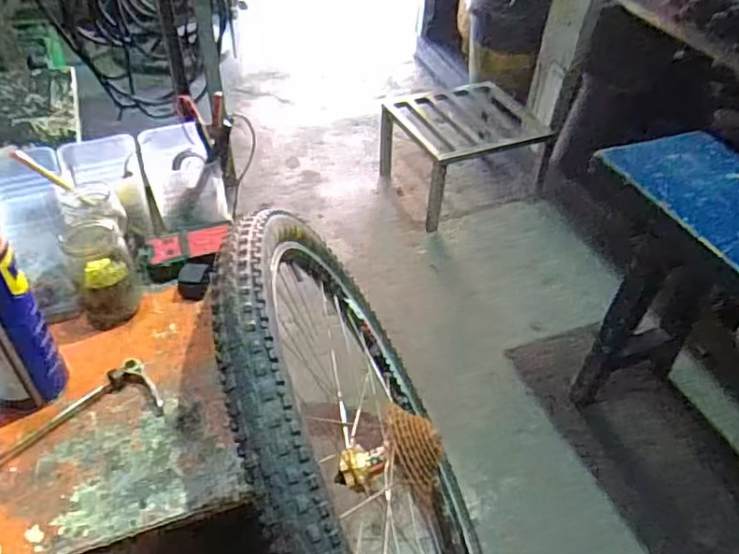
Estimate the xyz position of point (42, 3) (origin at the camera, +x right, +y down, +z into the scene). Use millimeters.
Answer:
(-814, -682, 1513)

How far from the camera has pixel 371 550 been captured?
0.908 metres

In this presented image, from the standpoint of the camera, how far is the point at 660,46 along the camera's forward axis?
4.668 ft

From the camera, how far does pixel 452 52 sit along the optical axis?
2.106m

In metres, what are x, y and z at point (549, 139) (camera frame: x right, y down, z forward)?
(0.472, -0.359, 1.591)

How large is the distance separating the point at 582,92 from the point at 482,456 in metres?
0.939

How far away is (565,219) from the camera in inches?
58.24

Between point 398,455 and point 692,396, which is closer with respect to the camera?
point 398,455

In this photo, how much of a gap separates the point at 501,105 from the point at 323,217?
1.987 ft

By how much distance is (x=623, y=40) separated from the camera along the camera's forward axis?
1415mm

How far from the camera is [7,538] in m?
0.485

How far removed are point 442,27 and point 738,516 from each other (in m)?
1.754

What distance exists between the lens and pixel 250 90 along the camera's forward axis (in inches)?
84.62

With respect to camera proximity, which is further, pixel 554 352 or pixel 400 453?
pixel 554 352

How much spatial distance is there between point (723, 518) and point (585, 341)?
374 mm

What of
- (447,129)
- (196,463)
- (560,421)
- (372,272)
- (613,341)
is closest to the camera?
(196,463)

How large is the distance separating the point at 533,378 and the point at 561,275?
36.6 centimetres

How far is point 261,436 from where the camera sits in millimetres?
435

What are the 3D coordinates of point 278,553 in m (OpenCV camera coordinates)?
(-0.063, 0.191, 0.419)

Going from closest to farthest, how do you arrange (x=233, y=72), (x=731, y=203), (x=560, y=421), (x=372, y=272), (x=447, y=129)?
(x=731, y=203) < (x=560, y=421) < (x=372, y=272) < (x=447, y=129) < (x=233, y=72)

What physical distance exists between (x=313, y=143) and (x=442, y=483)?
3.840 ft

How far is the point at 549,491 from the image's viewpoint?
1.029 meters

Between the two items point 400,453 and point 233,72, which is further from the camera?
point 233,72
